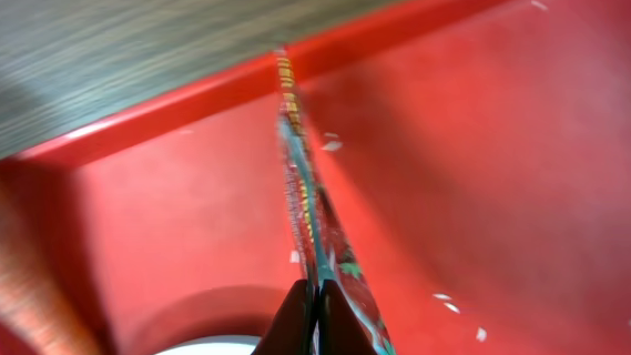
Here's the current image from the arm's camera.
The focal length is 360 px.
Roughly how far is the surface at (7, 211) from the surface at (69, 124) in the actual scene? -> About 49 millimetres.
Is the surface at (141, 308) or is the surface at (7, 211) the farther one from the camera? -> The surface at (141, 308).
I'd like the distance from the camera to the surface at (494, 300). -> About 182 millimetres.
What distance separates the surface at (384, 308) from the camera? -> About 186 millimetres.
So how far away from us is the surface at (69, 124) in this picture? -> About 184 millimetres.
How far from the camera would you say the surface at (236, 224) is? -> About 183 millimetres.
